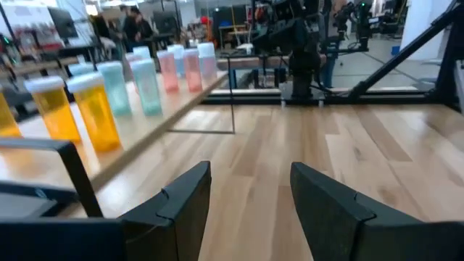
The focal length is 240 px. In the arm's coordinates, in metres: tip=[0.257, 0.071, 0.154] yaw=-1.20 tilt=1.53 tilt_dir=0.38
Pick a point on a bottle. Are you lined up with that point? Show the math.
Bottle: at (85, 85)
Where the gripper would land if lowered vertically: below the picture
Gap right in the picture ≈ -0.124 m
Gap up in the picture ≈ 0.088 m
Picture right, in the arm's axes = (cos(yaw), sin(yaw)) = (cos(-1.20), sin(-1.20)) = (0.362, -0.932)
Picture up, in the arm's axes = (-sin(yaw), cos(yaw)) = (0.932, 0.362)
Move = gap right × picture right + gap up × picture up = -0.124 × (0.362, -0.932) + 0.088 × (0.932, 0.362) = (0.037, 0.147) m
Goal = tip + move = (0.257, 0.071) + (0.037, 0.147) = (0.294, 0.218) m
Length of the move = √(0.037² + 0.147²) = 0.152 m
Lined up (within 0.02 m)? 0.152 ≥ 0.02, so no
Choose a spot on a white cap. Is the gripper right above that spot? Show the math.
White cap: at (51, 83)
Where the gripper would land if lowered vertically: below the picture
Gap right in the picture ≈ -0.164 m
Gap up in the picture ≈ 0.106 m
Picture right, in the arm's axes = (cos(yaw), sin(yaw)) = (cos(-1.20), sin(-1.20)) = (0.362, -0.932)
Picture up, in the arm's axes = (-sin(yaw), cos(yaw)) = (0.932, 0.362)
Move = gap right × picture right + gap up × picture up = -0.164 × (0.362, -0.932) + 0.106 × (0.932, 0.362) = (0.039, 0.191) m
Goal = tip + move = (0.257, 0.071) + (0.039, 0.191) = (0.296, 0.262) m
Length of the move = √(0.039² + 0.191²) = 0.195 m
Lined up (within 0.02 m)? 0.195 ≥ 0.02, so no
